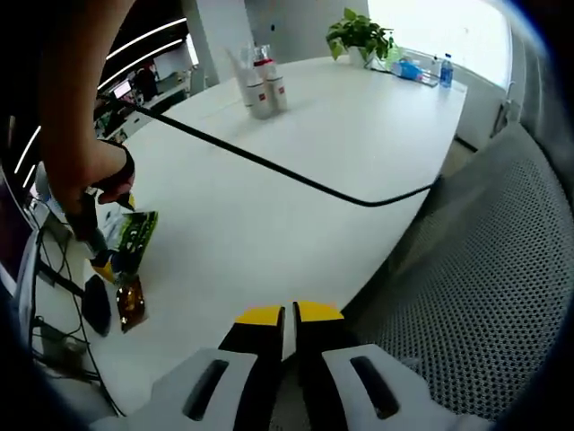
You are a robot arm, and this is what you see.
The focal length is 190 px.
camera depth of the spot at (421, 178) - 0.208m
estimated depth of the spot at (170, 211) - 0.239m
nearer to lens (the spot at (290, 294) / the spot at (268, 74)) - the spot at (290, 294)
